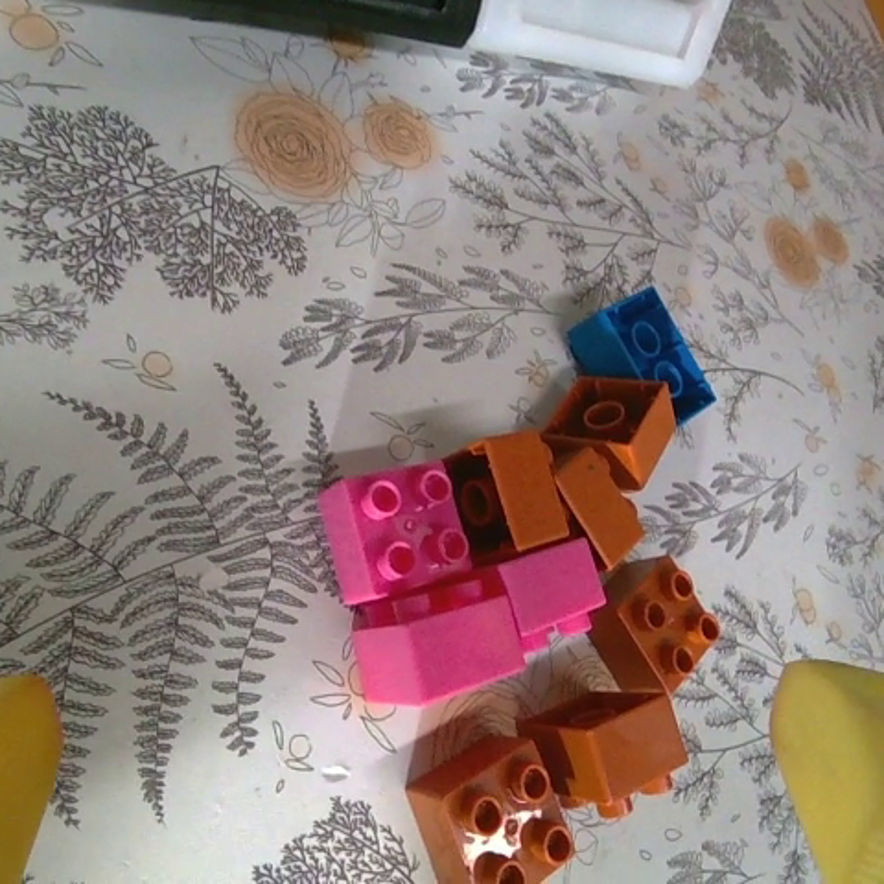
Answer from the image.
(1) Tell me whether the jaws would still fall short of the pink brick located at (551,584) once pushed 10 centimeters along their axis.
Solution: no
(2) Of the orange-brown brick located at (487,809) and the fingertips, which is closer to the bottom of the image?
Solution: the orange-brown brick located at (487,809)
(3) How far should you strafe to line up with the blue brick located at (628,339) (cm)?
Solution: right: 7.6 centimeters
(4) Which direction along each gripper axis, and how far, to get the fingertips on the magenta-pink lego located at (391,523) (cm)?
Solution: left: 0.5 centimeters, down: 2.8 centimeters, forward: 8.9 centimeters
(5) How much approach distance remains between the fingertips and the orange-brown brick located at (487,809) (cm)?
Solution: 4.9 centimeters
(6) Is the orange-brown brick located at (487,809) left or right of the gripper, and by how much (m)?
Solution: right: 0.019 meters
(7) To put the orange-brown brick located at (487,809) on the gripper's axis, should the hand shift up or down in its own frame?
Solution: down
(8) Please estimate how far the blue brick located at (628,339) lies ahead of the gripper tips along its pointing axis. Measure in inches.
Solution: 6.7 inches
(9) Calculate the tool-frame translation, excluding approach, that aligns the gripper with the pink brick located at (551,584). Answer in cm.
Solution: right: 3.8 centimeters, down: 4.5 centimeters
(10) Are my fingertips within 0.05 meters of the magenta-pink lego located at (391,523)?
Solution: no
